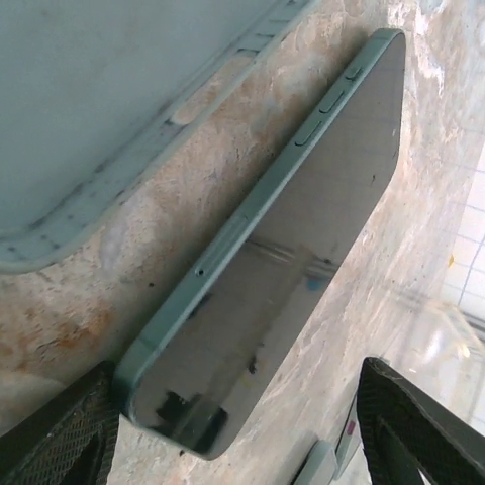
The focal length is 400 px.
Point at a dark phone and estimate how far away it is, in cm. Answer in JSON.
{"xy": [295, 243], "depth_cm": 12.8}
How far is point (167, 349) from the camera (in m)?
0.091
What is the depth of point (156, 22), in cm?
7.0
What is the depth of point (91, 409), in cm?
7.8
